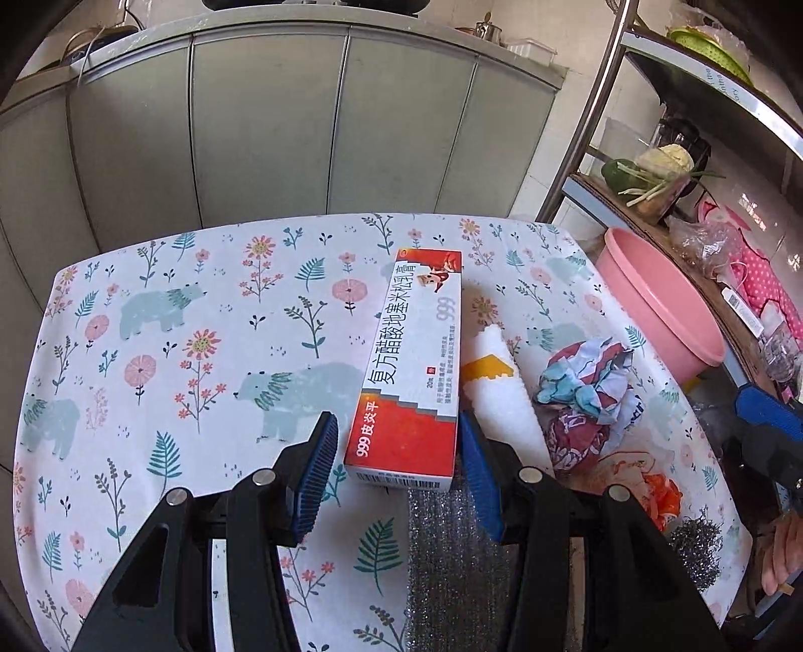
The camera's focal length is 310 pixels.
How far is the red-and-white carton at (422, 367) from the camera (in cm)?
13.3
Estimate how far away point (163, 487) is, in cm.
9.6
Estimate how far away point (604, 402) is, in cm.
11.4
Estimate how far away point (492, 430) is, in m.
0.12
